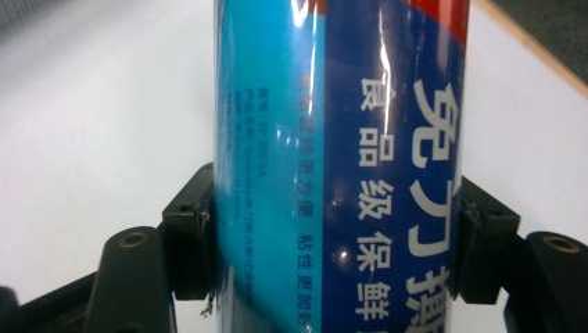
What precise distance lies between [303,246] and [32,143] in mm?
233

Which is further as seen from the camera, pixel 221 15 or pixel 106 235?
pixel 106 235

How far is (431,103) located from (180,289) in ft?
0.247

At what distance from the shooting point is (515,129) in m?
0.236

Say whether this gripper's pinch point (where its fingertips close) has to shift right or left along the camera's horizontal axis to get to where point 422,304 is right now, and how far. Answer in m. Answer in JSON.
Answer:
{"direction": "right", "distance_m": 0.019}

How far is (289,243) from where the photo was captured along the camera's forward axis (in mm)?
62

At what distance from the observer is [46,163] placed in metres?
0.203

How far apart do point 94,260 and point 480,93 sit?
0.307 m

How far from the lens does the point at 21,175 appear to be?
0.200 m

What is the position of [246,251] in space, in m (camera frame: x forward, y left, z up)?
(0.066, 0.010, -0.019)

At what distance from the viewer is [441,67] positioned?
0.061 metres

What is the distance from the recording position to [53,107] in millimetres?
211

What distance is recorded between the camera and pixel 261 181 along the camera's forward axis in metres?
0.063

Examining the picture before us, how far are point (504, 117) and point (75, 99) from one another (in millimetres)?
324

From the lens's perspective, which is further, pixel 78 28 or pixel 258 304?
pixel 78 28

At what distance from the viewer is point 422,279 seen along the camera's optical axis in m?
0.064

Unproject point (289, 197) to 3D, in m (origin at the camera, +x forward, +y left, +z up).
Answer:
(0.061, 0.001, -0.006)

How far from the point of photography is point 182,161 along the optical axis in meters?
0.210

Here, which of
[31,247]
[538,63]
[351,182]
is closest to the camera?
[351,182]

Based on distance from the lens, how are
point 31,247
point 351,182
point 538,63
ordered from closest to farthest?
point 351,182 < point 31,247 < point 538,63

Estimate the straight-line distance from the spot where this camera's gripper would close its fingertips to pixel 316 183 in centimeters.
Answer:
5.3

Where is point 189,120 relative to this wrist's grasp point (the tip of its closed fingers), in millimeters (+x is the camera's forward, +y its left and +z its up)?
(105, 84, 42)

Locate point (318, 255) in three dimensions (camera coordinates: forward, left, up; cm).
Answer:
(6.0, -0.5, -1.8)

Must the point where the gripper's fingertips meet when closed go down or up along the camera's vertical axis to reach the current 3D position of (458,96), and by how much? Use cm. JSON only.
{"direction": "up", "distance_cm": 2.4}

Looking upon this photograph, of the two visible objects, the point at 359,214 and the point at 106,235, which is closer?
the point at 359,214

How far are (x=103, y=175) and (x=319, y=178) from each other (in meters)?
0.198

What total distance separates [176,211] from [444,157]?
6.3 centimetres
